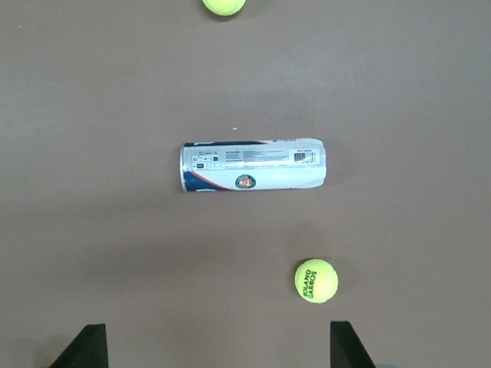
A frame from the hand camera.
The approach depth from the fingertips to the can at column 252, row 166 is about 38.5 centimeters.
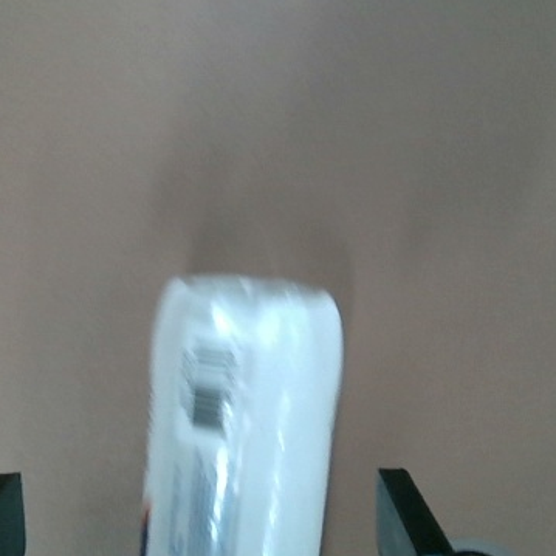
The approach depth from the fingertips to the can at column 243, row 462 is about 4.1 centimeters.
